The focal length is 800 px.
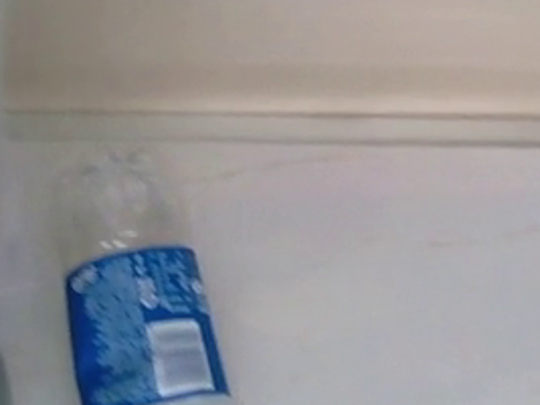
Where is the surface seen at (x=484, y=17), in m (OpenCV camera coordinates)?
(0.125, -0.108, 0.446)

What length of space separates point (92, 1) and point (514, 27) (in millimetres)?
241

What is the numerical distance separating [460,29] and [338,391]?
0.216 meters

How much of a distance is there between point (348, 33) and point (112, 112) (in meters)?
0.156

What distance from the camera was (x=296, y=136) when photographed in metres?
0.502

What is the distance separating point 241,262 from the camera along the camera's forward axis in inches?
17.82

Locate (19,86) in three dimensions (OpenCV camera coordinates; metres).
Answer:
(-0.149, -0.071, 0.491)

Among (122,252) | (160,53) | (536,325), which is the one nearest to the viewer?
(122,252)

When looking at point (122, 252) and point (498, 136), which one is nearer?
point (122, 252)

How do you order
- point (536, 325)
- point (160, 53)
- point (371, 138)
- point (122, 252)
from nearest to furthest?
1. point (122, 252)
2. point (536, 325)
3. point (160, 53)
4. point (371, 138)

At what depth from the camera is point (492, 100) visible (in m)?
0.515

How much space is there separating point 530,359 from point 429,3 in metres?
0.205

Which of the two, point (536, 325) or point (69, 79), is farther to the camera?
point (69, 79)

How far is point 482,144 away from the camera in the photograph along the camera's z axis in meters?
0.502

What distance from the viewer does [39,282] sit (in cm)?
44.2

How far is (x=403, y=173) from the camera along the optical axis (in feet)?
1.600

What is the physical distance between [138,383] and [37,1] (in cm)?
20.8

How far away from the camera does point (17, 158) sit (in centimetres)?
47.9

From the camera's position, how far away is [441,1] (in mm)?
434

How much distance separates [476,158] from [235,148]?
0.497ft

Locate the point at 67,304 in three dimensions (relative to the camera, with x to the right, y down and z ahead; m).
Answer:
(-0.094, 0.047, 0.395)

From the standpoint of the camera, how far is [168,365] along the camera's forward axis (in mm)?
368
